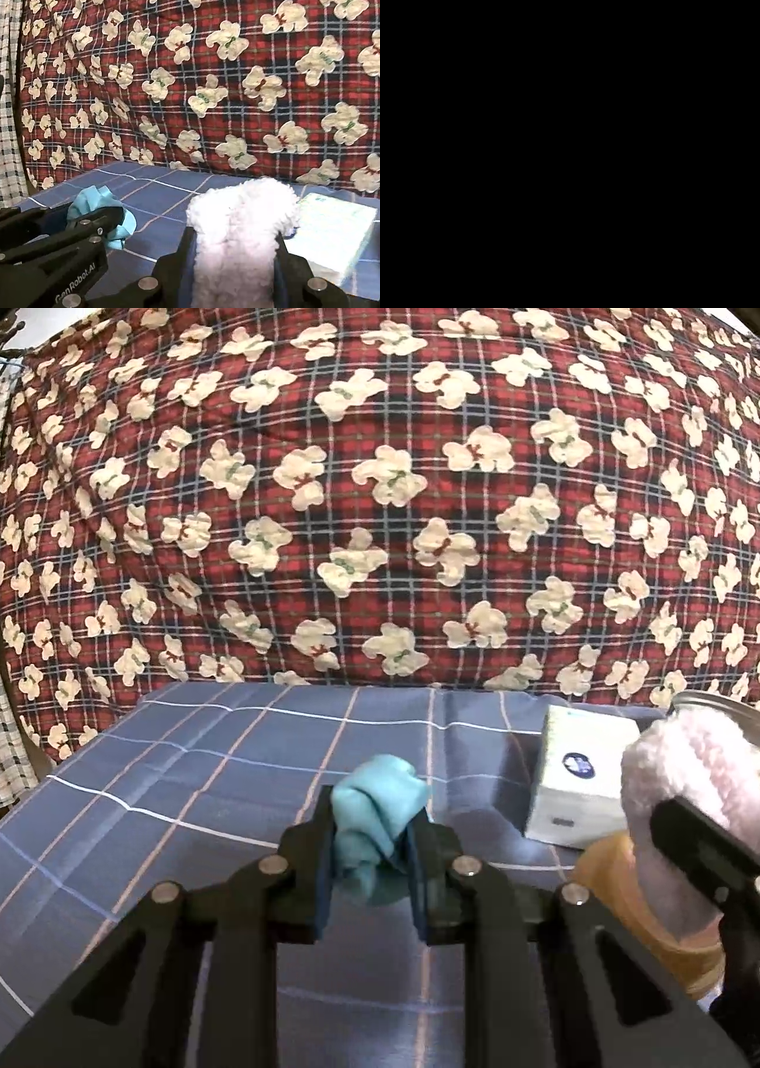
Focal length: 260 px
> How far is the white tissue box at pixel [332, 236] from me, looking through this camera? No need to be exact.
The white tissue box at pixel [332, 236] sits 196 millimeters from the camera.
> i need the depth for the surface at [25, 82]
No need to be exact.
Measured from the camera, the surface at [25, 82] is 774 millimeters away.
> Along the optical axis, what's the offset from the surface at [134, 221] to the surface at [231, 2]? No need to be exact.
The surface at [231, 2] is farther from the camera than the surface at [134, 221] by 184 millimeters.
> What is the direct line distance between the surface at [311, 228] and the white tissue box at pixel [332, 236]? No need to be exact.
A string stretched from the surface at [311, 228] to the white tissue box at pixel [332, 236] would measure 22 millimeters.
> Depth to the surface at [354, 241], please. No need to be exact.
From where the picture was taken, the surface at [354, 241] is about 183 millimeters away.
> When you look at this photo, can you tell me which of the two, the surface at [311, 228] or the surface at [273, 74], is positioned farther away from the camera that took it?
Of the surface at [311, 228] and the surface at [273, 74], the more distant from the viewpoint is the surface at [273, 74].
